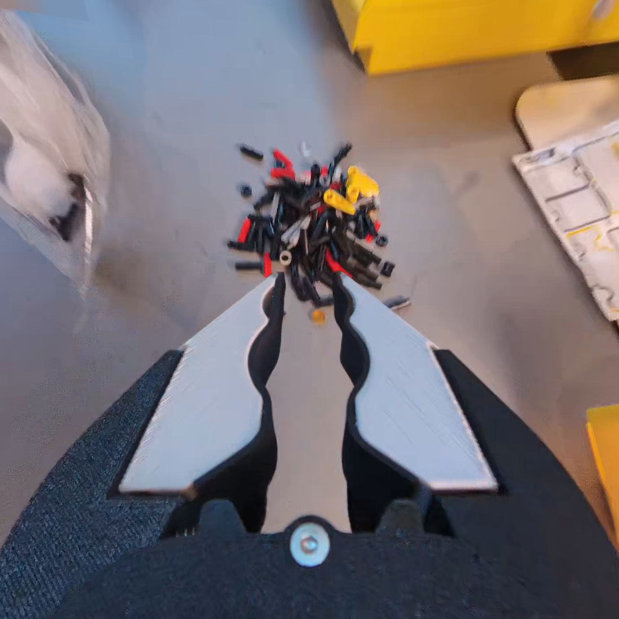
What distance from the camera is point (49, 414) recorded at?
188 millimetres

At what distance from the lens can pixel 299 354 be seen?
20.5 centimetres

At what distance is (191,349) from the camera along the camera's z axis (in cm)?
9.5

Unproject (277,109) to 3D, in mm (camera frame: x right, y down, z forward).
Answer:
(-23, -144, 263)

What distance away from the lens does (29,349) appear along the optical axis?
19.8cm

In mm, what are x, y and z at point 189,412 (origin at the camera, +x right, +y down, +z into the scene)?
(-26, 22, 77)

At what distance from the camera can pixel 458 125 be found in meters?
0.27

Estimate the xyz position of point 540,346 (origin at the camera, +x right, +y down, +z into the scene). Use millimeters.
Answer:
(140, 23, 214)

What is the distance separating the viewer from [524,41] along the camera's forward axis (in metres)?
0.28

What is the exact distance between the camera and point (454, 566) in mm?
48

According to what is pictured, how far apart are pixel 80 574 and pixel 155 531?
0.034 feet

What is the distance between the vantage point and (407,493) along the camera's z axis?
0.212ft

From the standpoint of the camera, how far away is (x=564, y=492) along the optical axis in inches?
2.42

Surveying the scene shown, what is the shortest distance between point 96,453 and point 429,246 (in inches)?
8.41

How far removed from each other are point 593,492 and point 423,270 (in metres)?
0.15
